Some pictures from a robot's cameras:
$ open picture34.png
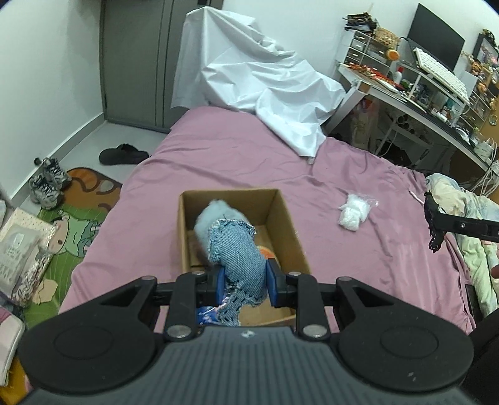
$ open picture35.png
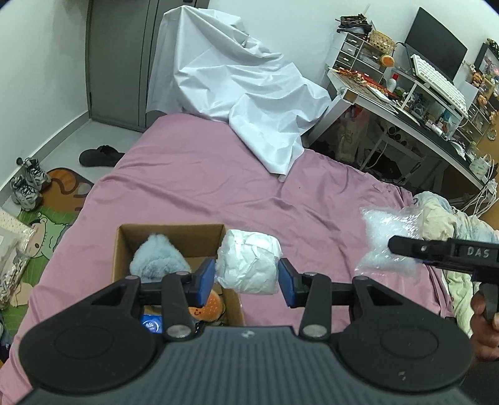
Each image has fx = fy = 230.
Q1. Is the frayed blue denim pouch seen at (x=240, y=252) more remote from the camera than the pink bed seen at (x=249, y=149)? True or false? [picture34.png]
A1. False.

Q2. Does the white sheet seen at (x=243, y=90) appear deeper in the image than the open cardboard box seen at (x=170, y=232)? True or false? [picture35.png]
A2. True.

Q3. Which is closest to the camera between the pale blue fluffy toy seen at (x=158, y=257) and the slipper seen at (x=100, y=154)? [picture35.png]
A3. Going with the pale blue fluffy toy.

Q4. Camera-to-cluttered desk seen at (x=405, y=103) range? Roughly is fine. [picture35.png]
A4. Around 28 in.

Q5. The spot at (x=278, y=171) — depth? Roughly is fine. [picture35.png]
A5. It's roughly 23 in from the lens.

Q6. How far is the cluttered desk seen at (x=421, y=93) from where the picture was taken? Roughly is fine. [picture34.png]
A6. Roughly 32 in from the viewpoint.

